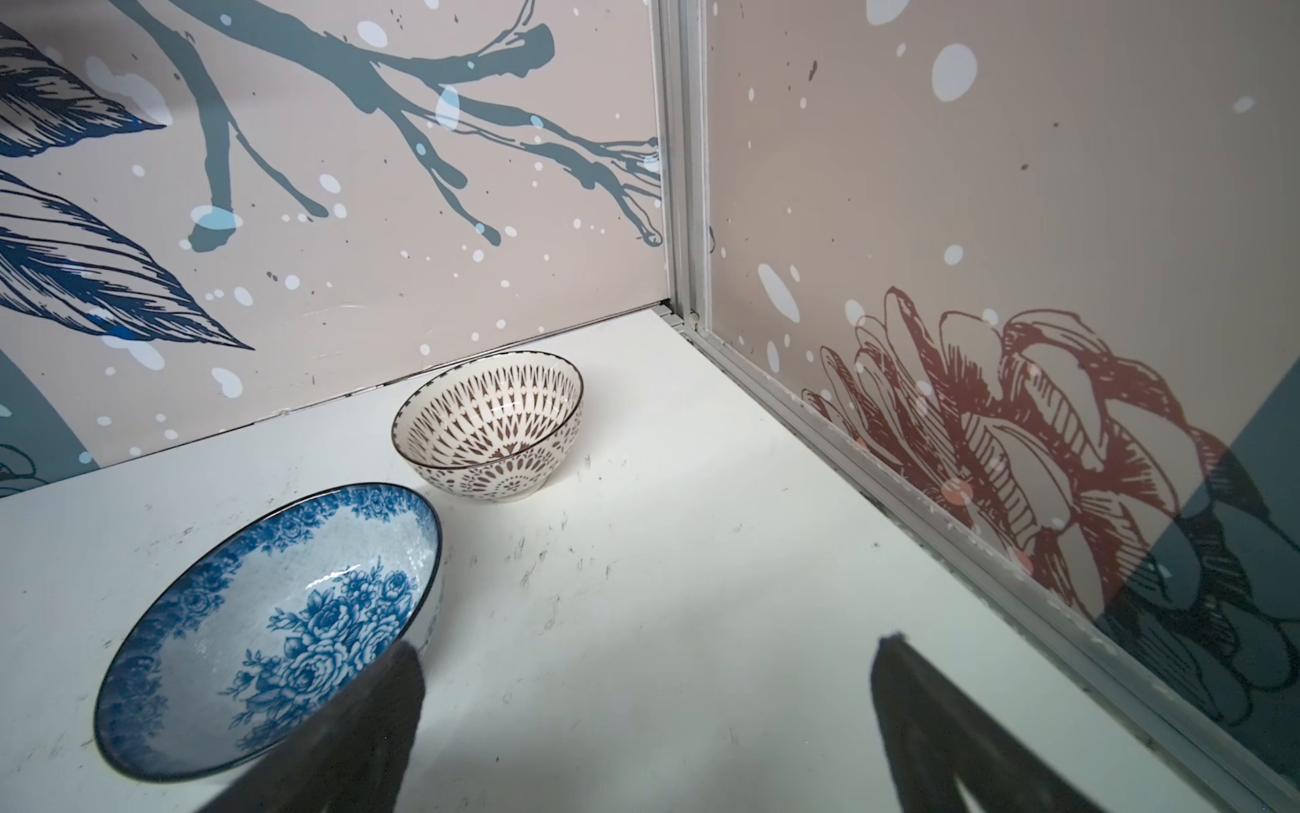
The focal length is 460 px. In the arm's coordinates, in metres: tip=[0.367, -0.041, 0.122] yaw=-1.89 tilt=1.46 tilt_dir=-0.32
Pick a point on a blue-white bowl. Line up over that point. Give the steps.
Blue-white bowl: at (268, 634)
Going straight down, the gripper lands: below the picture
Error right in the picture ≈ -0.182 m
Error up in the picture ≈ 0.074 m
Picture right, in the arm's axes = (cos(yaw), sin(yaw)) = (cos(-1.89), sin(-1.89)) = (-0.314, -0.949)
Picture up, in the arm's axes = (-sin(yaw), cos(yaw)) = (0.949, -0.314)
Move = error right × picture right + error up × picture up = -0.182 × (-0.314, -0.949) + 0.074 × (0.949, -0.314) = (0.127, 0.149) m
New position = tip + move = (0.367, -0.041) + (0.127, 0.149) = (0.494, 0.108) m
Length of the move = √(0.127² + 0.149²) = 0.196 m
Lined up to begin with (within 0.02 m)? 0.196 ≥ 0.02, so no
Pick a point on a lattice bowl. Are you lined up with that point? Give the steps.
Lattice bowl: at (493, 422)
Going straight down, the gripper lands: below the picture
Error right in the picture ≈ -0.110 m
Error up in the picture ≈ 0.212 m
Picture right, in the arm's axes = (cos(yaw), sin(yaw)) = (cos(-1.89), sin(-1.89)) = (-0.314, -0.949)
Picture up, in the arm's axes = (-sin(yaw), cos(yaw)) = (0.949, -0.314)
Move = error right × picture right + error up × picture up = -0.110 × (-0.314, -0.949) + 0.212 × (0.949, -0.314) = (0.236, 0.038) m
New position = tip + move = (0.367, -0.041) + (0.236, 0.038) = (0.603, -0.003) m
Length of the move = √(0.236² + 0.038²) = 0.239 m
Lined up (within 0.02 m)? 0.239 ≥ 0.02, so no
